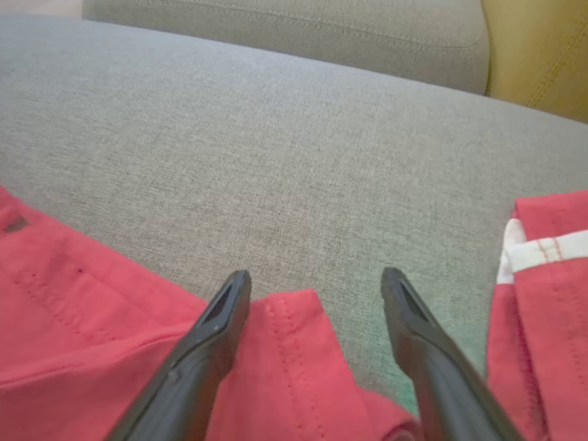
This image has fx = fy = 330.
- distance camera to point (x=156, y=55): 25 centimetres
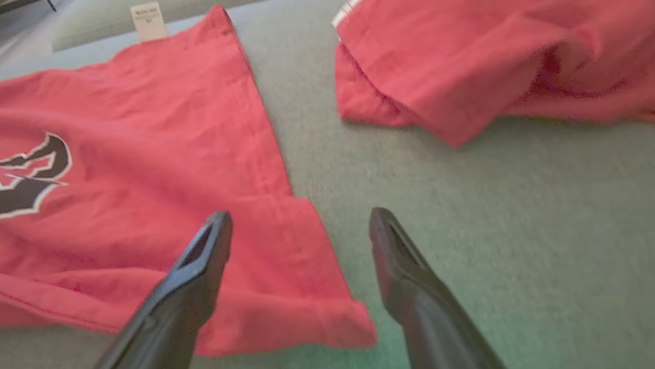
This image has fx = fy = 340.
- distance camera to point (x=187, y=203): 17 centimetres
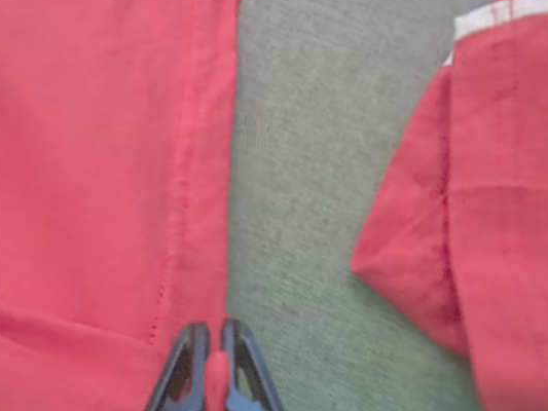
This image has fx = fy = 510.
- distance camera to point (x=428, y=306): 14 centimetres
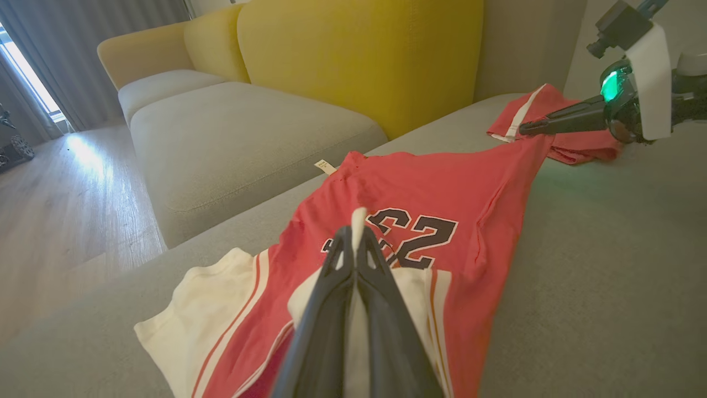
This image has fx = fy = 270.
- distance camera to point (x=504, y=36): 71 centimetres
